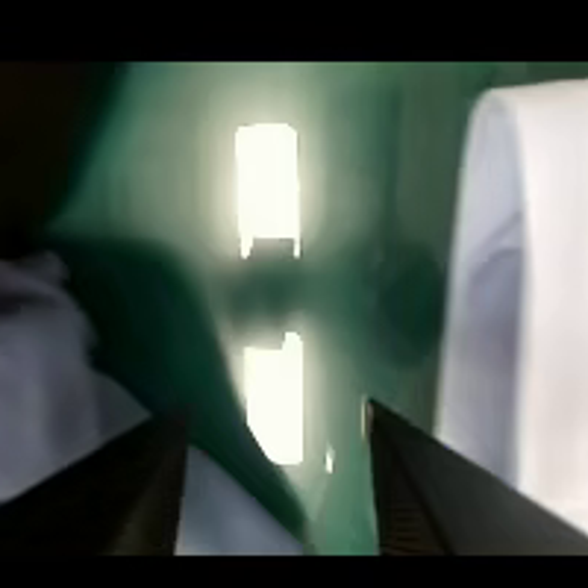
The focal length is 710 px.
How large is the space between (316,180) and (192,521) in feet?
0.31

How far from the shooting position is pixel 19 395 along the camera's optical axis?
147 millimetres

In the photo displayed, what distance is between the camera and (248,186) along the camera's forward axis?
186mm

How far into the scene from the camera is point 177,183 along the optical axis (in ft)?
0.61

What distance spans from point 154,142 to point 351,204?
0.05 metres

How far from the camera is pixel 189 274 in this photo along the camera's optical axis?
0.19m

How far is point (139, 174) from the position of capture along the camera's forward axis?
0.19m

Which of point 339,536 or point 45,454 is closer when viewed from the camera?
point 45,454

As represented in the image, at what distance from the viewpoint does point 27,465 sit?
5.89 inches

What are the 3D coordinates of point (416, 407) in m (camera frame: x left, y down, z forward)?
(-0.034, 0.031, 0.195)

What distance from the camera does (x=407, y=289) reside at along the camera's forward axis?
0.19 meters

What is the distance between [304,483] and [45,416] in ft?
0.27

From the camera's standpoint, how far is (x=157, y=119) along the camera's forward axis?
0.606 feet

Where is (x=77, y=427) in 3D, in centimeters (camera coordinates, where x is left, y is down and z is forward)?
(4.9, 3.0, 15.7)

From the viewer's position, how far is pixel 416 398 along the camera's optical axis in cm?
19.4

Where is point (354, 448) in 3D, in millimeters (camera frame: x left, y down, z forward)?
(-17, 44, 200)

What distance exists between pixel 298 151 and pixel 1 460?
10.2 centimetres

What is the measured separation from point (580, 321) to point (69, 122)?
137mm

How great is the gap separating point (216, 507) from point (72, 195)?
92 mm
